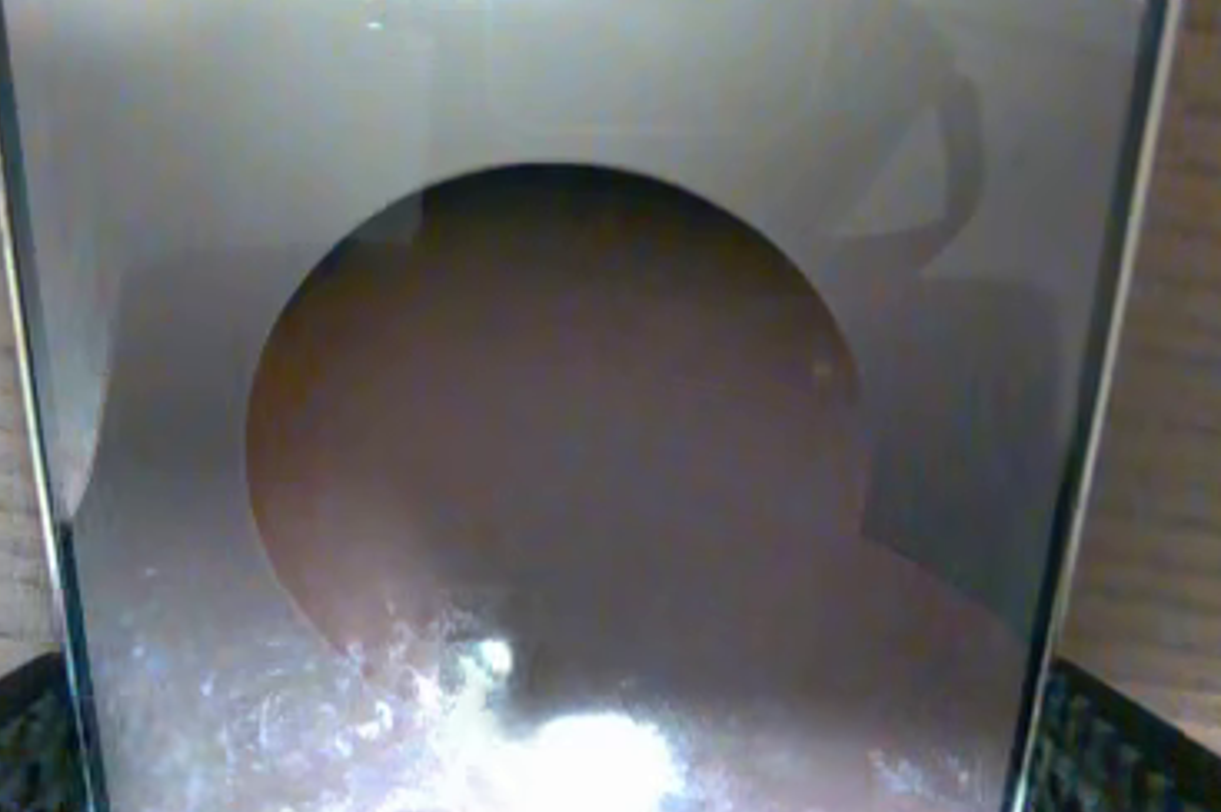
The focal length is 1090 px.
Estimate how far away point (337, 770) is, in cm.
9.1
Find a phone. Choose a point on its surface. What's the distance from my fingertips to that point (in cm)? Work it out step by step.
Where the fingertips would meet: pixel (543, 720), depth ≈ 9.5 cm
Phone: pixel (580, 74), depth ≈ 7.3 cm
Forward = object depth − fingertip depth = 7.3 − 9.5 = -2.2 cm
Right of the fingertips ≈ 0.3 cm
Down from the fingertips ≈ -5.1 cm
Total distance = √(forward² + right² + down²) = √((-2.2)² + 0.3² + (-5.1)²) = 5.6 cm
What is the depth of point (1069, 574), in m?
0.090
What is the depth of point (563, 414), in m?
0.081
